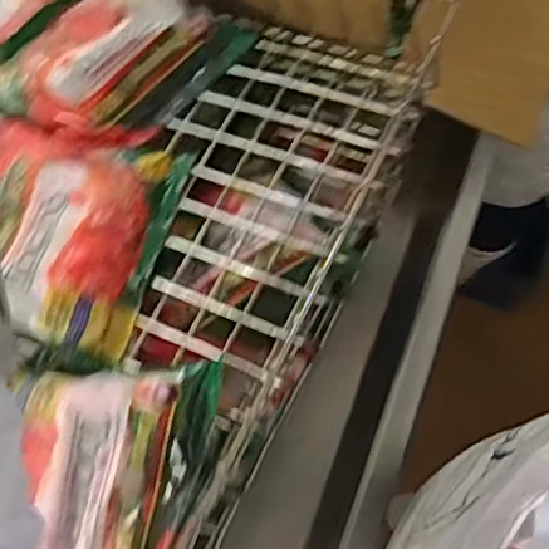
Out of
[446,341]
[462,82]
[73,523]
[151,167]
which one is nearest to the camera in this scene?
[73,523]

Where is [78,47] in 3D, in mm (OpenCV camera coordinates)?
(-132, -153, 484)

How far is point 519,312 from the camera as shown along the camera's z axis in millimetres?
1391

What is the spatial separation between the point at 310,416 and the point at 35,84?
1.130 ft

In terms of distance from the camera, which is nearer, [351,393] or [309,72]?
[309,72]

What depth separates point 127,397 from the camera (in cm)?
38.4

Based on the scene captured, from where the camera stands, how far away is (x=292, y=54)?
0.478 m

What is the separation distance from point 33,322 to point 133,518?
0.415ft

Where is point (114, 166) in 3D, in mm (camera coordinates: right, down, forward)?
(-98, -67, 443)

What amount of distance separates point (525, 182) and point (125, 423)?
0.634m

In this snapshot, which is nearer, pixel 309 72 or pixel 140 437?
pixel 140 437

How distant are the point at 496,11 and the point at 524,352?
0.930 m

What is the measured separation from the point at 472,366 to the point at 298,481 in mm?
860

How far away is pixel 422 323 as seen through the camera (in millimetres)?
611

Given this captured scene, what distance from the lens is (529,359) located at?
1385mm

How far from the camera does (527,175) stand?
825 mm

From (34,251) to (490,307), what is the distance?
44.41 inches

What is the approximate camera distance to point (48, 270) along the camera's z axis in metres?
0.420

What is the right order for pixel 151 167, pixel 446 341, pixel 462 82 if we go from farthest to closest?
pixel 446 341
pixel 462 82
pixel 151 167

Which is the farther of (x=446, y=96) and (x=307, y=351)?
(x=446, y=96)

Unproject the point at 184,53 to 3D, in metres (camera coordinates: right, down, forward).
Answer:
(-0.062, -0.151, 0.488)

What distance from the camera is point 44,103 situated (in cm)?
47.4

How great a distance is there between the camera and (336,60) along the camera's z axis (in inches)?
18.18
